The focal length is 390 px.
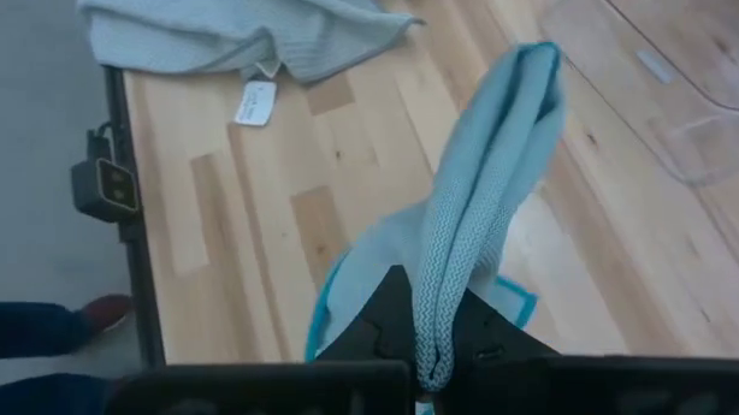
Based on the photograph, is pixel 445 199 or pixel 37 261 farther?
pixel 37 261

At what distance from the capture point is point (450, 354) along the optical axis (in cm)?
6.8

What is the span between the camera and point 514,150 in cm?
9.5

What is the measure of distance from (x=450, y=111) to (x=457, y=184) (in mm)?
303

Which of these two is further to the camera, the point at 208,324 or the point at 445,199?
the point at 208,324

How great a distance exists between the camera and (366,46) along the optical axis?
404 millimetres

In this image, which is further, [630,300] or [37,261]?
[37,261]

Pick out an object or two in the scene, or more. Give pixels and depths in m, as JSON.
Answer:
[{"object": "light grey teal-edged towel", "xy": [488, 193], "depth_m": 0.088}]

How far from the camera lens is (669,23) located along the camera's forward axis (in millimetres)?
382

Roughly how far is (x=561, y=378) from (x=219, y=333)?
1.138ft

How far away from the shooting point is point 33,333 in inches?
43.02

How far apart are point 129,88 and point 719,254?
58.5 centimetres

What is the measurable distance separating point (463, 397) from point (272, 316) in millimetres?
297

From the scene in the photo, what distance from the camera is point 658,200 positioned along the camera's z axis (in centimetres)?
33.0

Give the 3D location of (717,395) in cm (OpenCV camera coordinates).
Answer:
(3.2, 1.7, 3.5)

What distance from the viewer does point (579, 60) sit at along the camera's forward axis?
14.95 inches

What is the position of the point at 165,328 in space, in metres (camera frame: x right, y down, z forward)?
(-0.179, 0.107, 0.342)

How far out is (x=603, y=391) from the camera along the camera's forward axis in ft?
0.114
